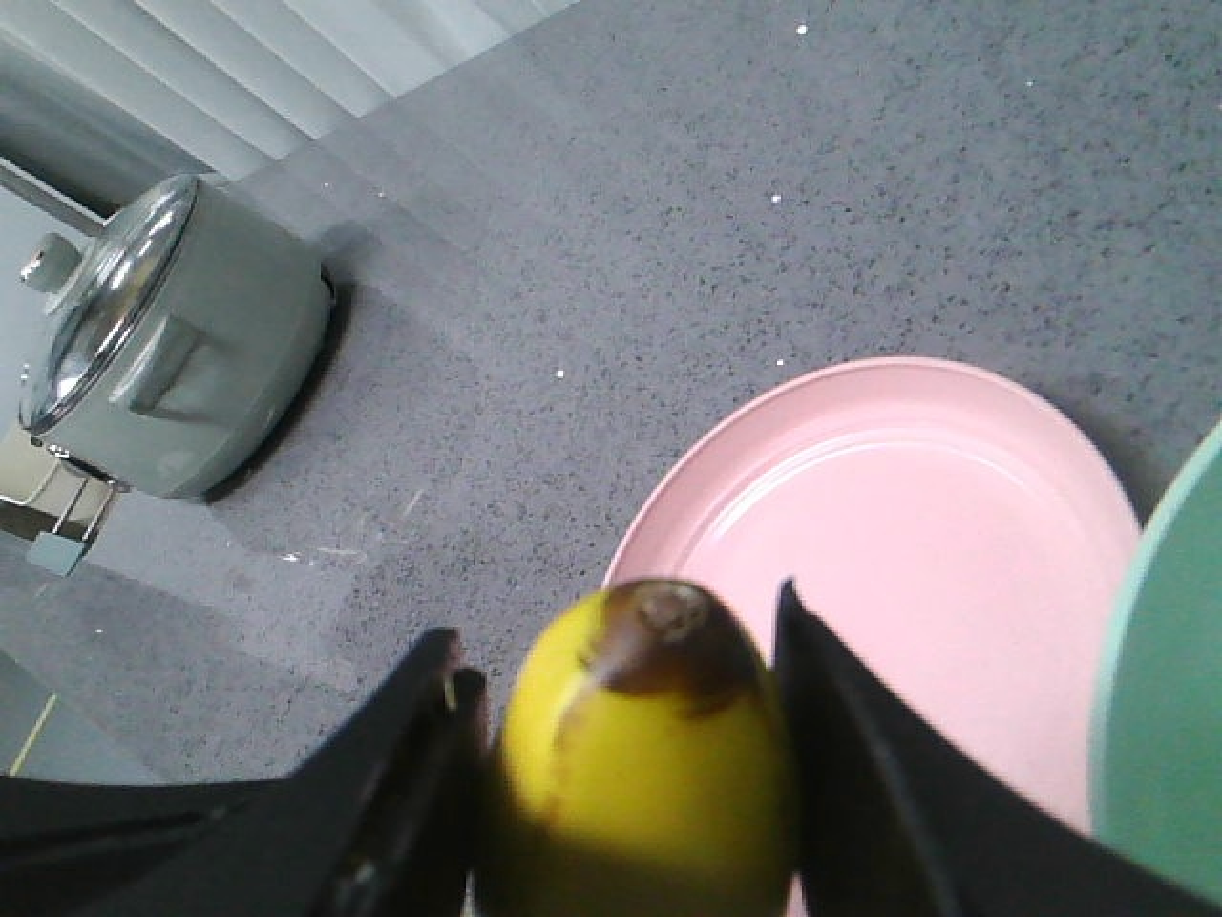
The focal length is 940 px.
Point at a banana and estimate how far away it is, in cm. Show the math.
Position in the image: (642, 788)
Edges: (493, 747), (789, 747)
Span in the image = 789 - 493 = 296 px
Physical span: about 2.6 cm
Distance = focal length * physical span / span in the image = 940 * 2.6 / 296 = 8.3 cm
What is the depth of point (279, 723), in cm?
54.2
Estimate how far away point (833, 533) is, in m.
0.34
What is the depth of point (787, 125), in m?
0.48
